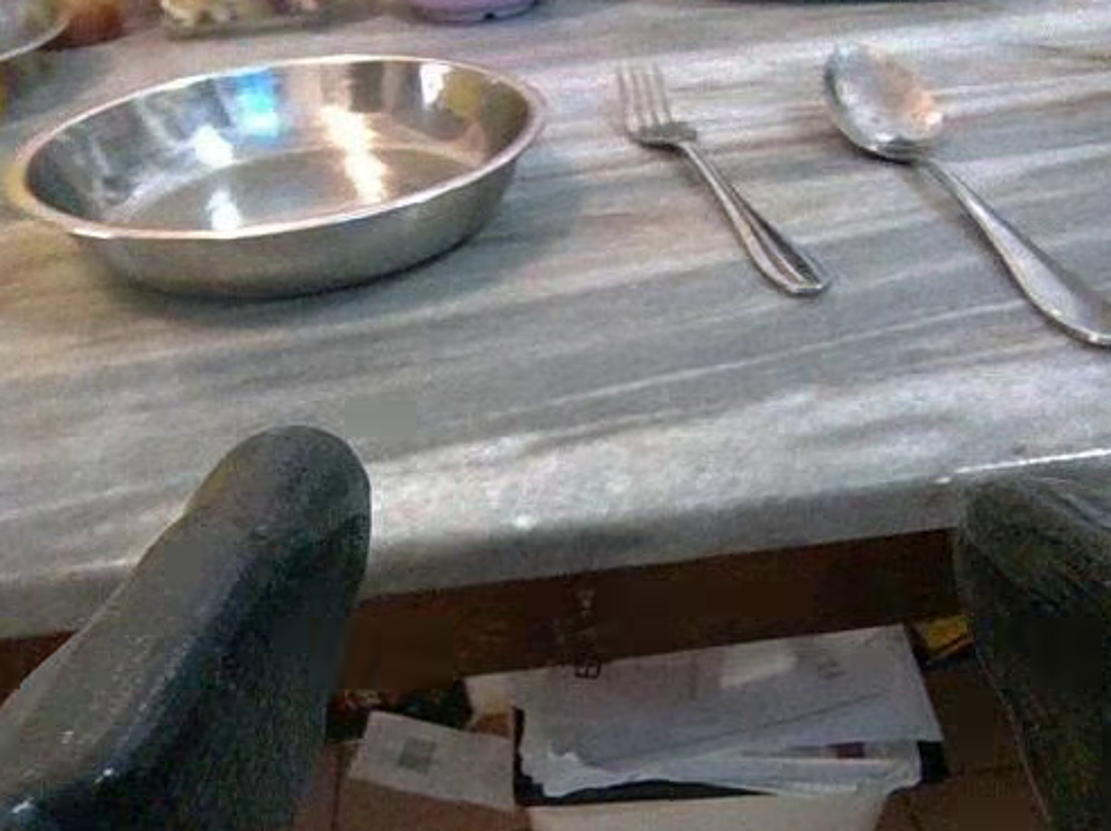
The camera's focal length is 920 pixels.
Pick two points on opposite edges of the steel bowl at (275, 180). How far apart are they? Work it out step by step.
True span: about 14.2 cm
Edges: (36, 217), (533, 141)
Apparent span = sqrt((533 - 36)^2 + (217 - 141)^2) = 503 px
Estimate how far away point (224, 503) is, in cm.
7.9
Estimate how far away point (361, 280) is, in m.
0.272
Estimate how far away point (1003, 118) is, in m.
0.383
